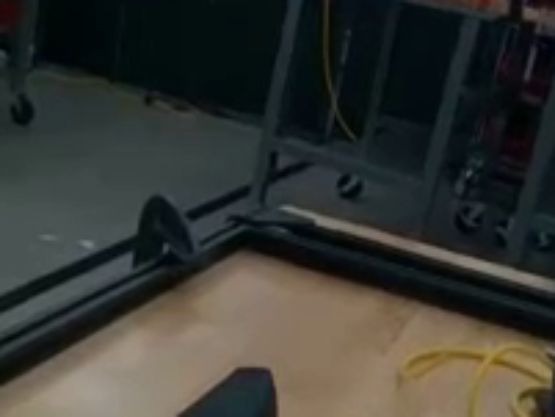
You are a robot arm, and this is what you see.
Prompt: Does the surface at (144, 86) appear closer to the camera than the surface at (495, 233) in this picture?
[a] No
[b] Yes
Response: [a]

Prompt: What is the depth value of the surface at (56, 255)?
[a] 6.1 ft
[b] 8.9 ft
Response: [b]

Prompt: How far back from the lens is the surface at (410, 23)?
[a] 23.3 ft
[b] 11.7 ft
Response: [b]

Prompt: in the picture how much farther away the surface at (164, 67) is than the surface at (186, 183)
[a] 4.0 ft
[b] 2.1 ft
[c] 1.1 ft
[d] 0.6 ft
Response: [a]

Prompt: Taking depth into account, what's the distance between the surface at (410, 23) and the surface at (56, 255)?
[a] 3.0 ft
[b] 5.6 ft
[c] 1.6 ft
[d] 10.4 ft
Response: [b]

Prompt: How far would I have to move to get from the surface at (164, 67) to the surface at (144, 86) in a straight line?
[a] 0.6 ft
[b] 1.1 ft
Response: [a]

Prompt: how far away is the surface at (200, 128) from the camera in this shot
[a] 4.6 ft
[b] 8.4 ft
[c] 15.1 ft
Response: [c]

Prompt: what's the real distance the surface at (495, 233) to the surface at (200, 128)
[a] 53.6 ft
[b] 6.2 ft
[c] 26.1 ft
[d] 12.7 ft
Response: [b]

